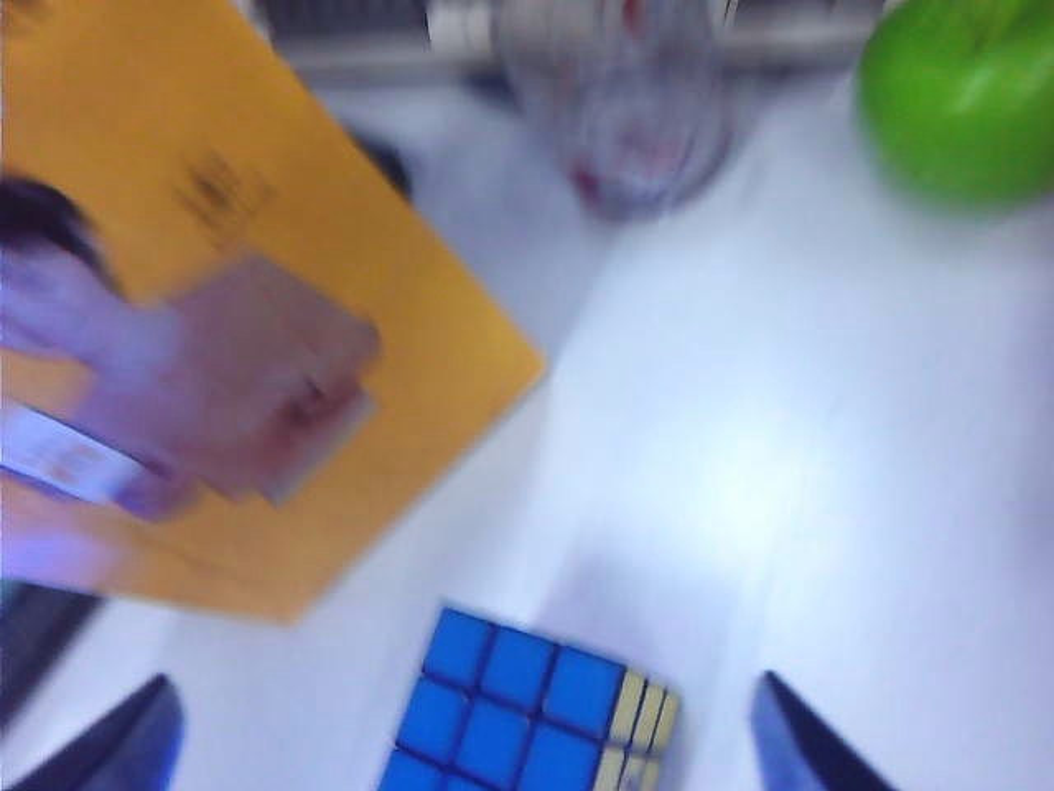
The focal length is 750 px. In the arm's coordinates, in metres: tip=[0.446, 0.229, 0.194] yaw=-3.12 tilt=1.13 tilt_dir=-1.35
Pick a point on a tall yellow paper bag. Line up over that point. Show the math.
Tall yellow paper bag: at (216, 328)
Going straight down, the gripper lands at: (709, 779)
Offset right in the image ~ -0.096 m
Offset up in the image ~ 0.098 m
Image right, in the arm's axes = (cos(yaw), sin(yaw)) = (cos(-3.12), sin(-3.12)) = (-1.000, -0.022)
Image up, in the arm's axes = (-sin(yaw), cos(yaw)) = (0.022, -1.000)
Move = offset right * image right + offset up * image up = -0.096 * (-1.000, -0.022) + 0.098 * (0.022, -1.000) = (0.098, -0.096) m
Target = tip + move = (0.446, 0.229) + (0.098, -0.096) = (0.544, 0.133) m
Distance to move = sqrt(0.098**2 + (-0.096)**2) = 0.137 m
Lined up to begin with (within 0.02 m)? 0.137 >= 0.02, so no
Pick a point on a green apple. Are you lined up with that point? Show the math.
Green apple: at (964, 101)
Going straight down, the gripper lands at: (709, 779)
Offset right in the image ~ 0.106 m
Offset up in the image ~ 0.177 m
Image right, in the arm's axes = (cos(yaw), sin(yaw)) = (cos(-3.12), sin(-3.12)) = (-1.000, -0.022)
Image up, in the arm's axes = (-sin(yaw), cos(yaw)) = (0.022, -1.000)
Move = offset right * image right + offset up * image up = 0.106 * (-1.000, -0.022) + 0.177 * (0.022, -1.000) = (-0.102, -0.179) m
Target = tip + move = (0.446, 0.229) + (-0.102, -0.179) = (0.344, 0.050) m
Distance to move = sqrt((-0.102)**2 + (-0.179)**2) = 0.206 m
Lined up (within 0.02 m)? 0.206 >= 0.02, so no
